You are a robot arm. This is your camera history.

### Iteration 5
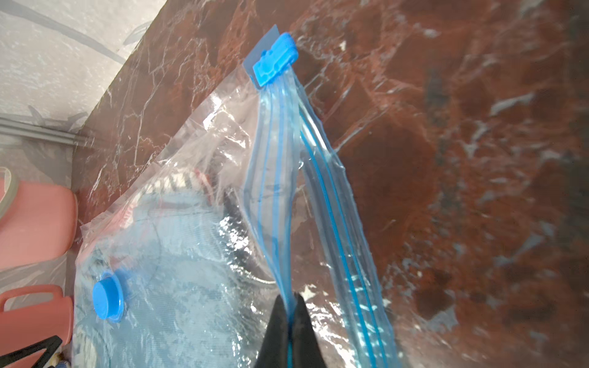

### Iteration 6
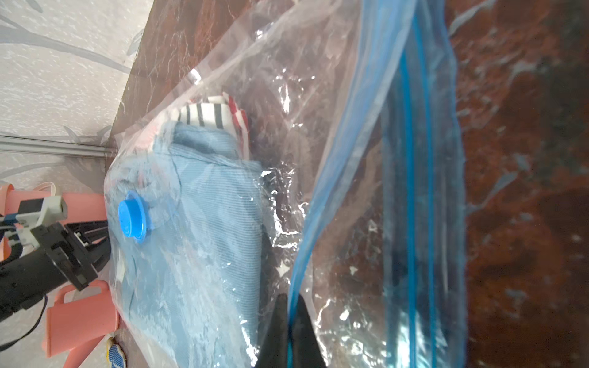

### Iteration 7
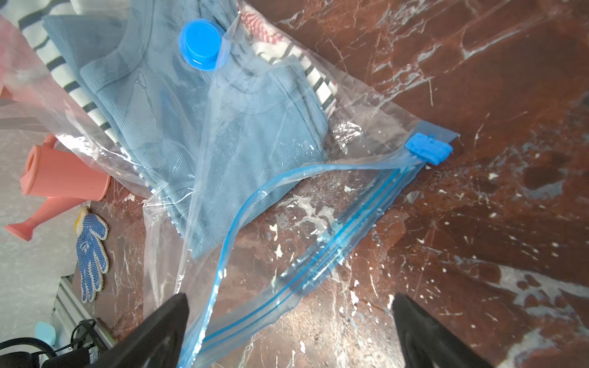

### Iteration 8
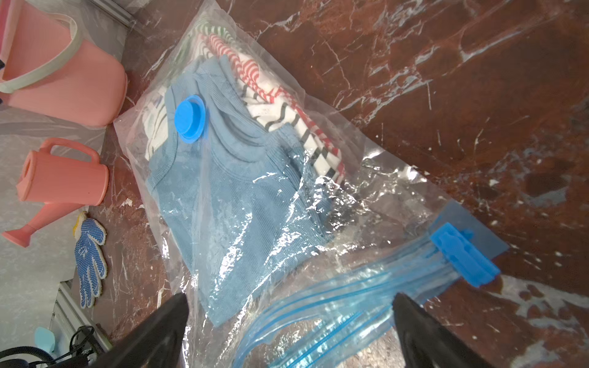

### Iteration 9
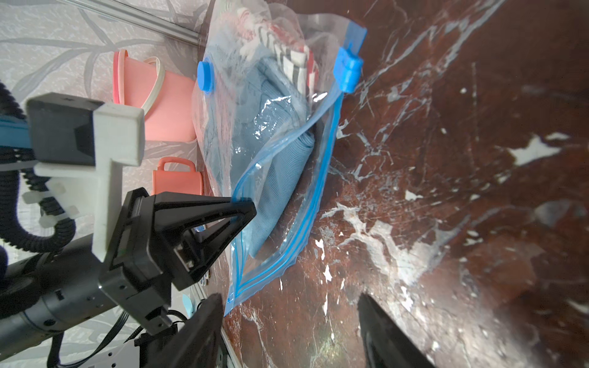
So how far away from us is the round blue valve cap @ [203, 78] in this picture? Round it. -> Somewhere near 11 inches.
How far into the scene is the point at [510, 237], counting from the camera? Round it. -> That's 3 inches.
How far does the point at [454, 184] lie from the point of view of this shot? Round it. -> About 4 inches from the camera.
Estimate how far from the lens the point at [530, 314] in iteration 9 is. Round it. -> Approximately 3 inches.
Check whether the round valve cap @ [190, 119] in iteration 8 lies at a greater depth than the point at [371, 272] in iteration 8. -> yes
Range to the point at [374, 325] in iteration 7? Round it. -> It's roughly 6 inches from the lens.
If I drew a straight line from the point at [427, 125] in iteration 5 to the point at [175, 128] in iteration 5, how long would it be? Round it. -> About 11 inches.
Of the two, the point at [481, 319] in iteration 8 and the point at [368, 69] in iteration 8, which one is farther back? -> The point at [368, 69] in iteration 8 lies farther out.
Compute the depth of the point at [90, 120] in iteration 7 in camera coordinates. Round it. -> The point at [90, 120] in iteration 7 sits about 8 inches away.
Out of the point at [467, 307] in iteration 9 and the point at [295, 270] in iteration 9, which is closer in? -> The point at [467, 307] in iteration 9, it seems.
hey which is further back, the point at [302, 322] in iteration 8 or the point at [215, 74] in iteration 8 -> Farther: the point at [215, 74] in iteration 8
